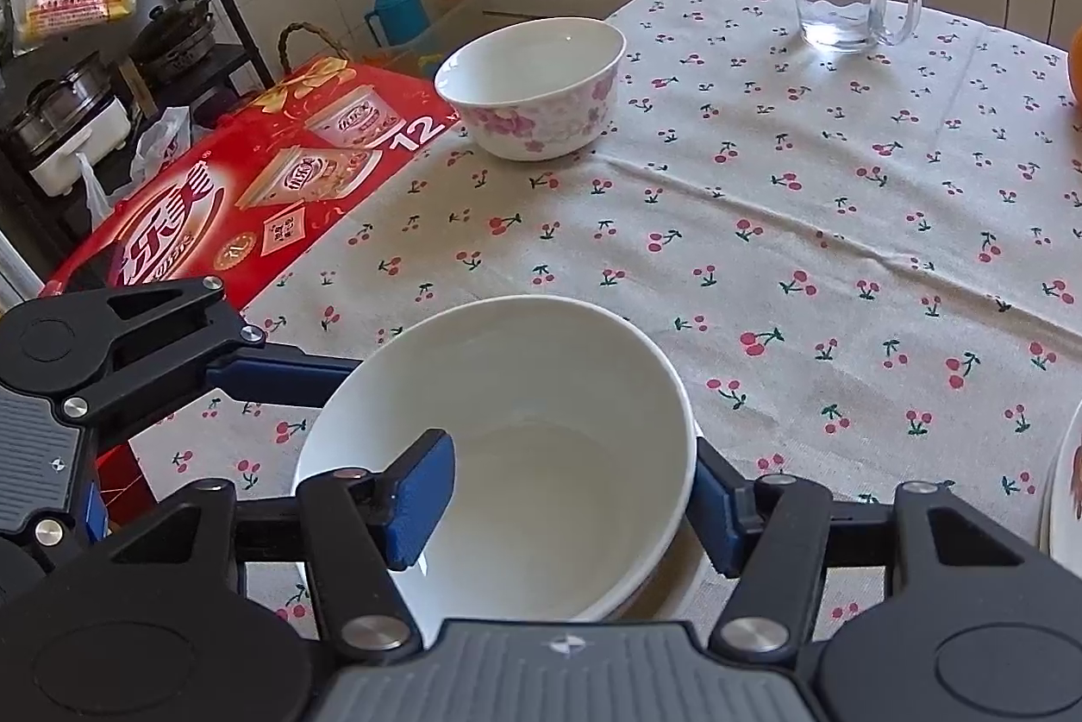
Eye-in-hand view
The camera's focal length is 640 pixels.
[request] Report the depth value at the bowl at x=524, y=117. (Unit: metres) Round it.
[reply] 0.33 m
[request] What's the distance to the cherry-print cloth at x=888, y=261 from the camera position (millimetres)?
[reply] 266 mm
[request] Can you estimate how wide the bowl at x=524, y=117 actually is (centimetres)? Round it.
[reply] 9 cm
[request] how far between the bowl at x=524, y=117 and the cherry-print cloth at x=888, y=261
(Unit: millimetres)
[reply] 194 mm
